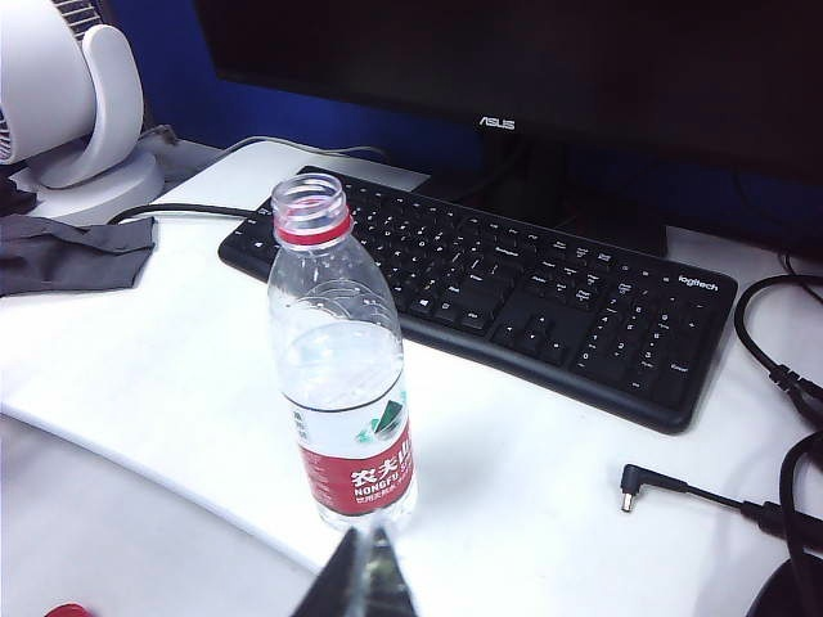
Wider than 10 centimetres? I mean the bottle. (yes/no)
no
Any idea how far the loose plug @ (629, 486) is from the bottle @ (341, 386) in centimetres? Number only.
20.3
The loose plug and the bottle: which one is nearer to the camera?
bottle
